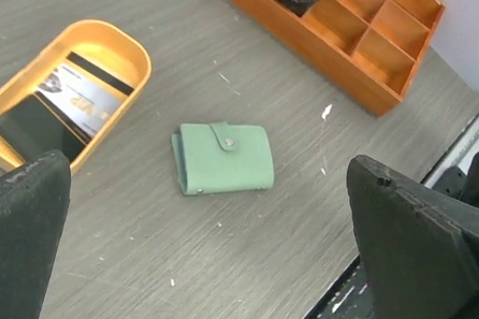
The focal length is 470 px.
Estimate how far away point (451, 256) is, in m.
0.08
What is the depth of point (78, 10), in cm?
56.8
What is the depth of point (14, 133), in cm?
45.2
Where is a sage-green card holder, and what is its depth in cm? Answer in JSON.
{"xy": [222, 151], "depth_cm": 50.5}
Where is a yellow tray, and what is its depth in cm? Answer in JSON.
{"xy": [92, 39], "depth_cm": 53.2}
